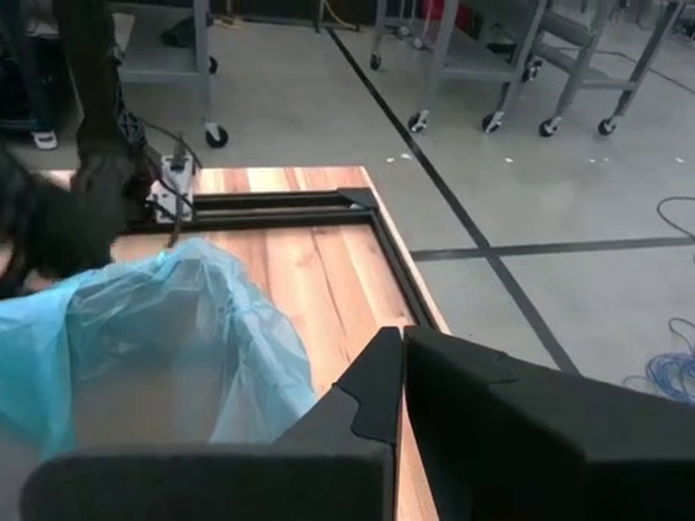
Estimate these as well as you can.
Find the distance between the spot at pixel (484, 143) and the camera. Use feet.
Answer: 10.2 ft
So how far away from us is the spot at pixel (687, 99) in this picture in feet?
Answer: 14.3 ft
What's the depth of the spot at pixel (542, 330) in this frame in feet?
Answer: 6.1 ft
